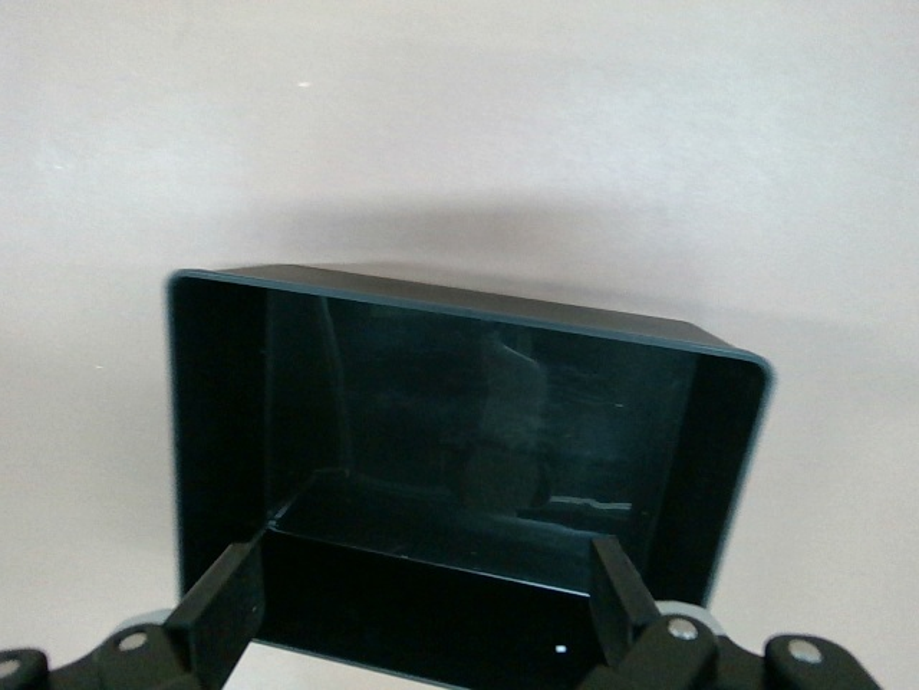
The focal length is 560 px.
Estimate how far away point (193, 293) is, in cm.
33.5
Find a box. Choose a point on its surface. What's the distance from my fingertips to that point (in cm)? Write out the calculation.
Where the fingertips would meet: pixel (426, 549), depth ~ 16.4 cm
Box: pixel (428, 446), depth ~ 42.6 cm
Forward = object depth - fingertip depth = 42.6 - 16.4 = 26.2 cm
Right of the fingertips ~ -1.6 cm
Down from the fingertips ~ 1.6 cm
Straight-line distance = sqrt(forward**2 + right**2 + down**2) = sqrt(26.2**2 + (-1.6)**2 + 1.6**2) = 26.3 cm
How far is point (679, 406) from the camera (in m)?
0.382
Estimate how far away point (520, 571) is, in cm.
44.2
